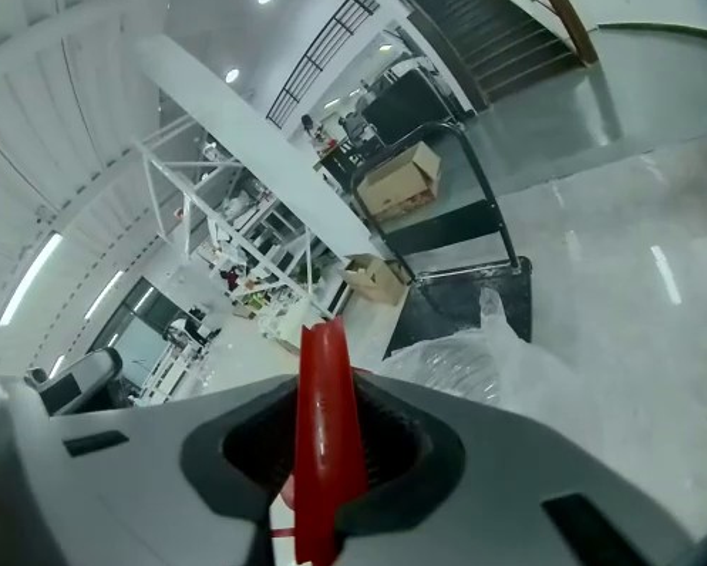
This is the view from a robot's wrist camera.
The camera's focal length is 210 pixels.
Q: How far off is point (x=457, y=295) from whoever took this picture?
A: Roughly 0.93 m.
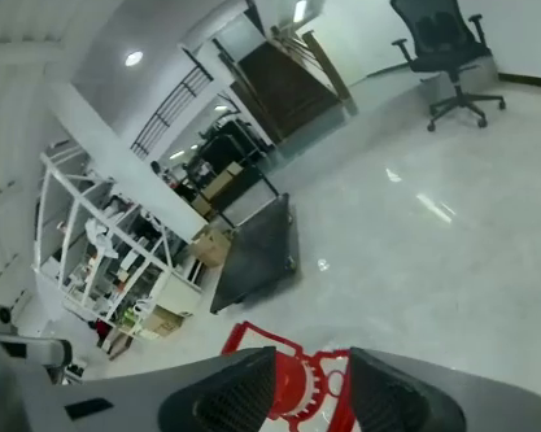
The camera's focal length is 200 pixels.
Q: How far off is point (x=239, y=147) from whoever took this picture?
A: Roughly 1.46 m.
